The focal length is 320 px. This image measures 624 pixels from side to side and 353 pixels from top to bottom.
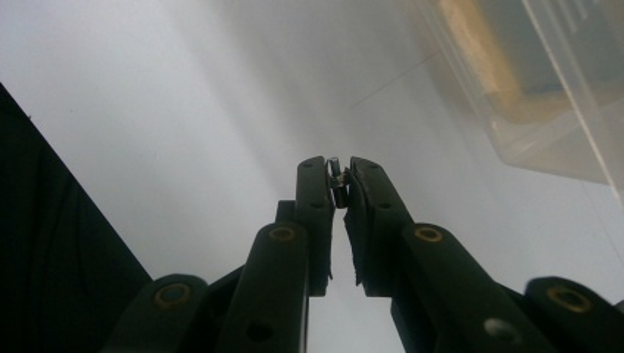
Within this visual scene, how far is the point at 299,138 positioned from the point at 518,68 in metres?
0.164

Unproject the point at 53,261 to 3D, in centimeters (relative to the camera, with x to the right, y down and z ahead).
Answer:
(-26.1, 8.5, 32.2)

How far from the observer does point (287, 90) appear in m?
0.248

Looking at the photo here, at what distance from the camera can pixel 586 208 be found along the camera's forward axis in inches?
10.80

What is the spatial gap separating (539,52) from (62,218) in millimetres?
430

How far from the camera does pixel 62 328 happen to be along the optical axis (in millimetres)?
331

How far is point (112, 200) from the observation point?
0.821 feet

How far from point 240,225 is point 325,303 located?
0.099m

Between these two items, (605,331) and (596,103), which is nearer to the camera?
(605,331)

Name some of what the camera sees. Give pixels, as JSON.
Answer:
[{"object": "clear drawer wall", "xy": [545, 88]}]

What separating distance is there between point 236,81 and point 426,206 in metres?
0.184

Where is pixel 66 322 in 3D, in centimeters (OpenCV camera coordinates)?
(-25.4, 15.1, 33.0)

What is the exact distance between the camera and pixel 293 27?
0.792 feet

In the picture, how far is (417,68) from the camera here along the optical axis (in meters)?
0.251

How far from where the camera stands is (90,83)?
237 millimetres

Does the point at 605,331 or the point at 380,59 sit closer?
the point at 605,331

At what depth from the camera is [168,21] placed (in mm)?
235

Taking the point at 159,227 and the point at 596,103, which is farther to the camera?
the point at 159,227
